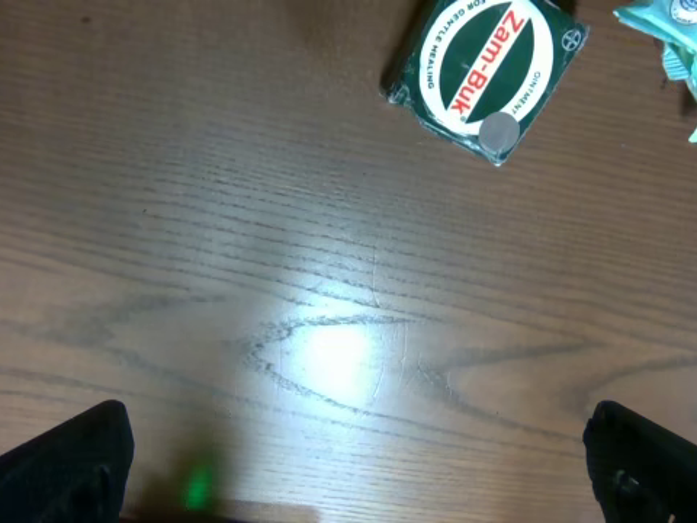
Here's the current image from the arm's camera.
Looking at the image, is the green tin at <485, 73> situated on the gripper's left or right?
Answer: Right
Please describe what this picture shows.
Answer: The picture shows a wooden surface viewed from above, with a packaged item labelled Zam-Buk near the top, part of another wrapper in the top right corner, and two black gripper fingers at the lower edges.
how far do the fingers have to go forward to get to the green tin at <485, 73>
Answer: 13.5cm
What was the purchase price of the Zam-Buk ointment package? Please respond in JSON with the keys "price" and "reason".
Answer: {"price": null, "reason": "The purchase price cannot be determined from the photograph."}
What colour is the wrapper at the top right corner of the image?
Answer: Light blue or turquoise.
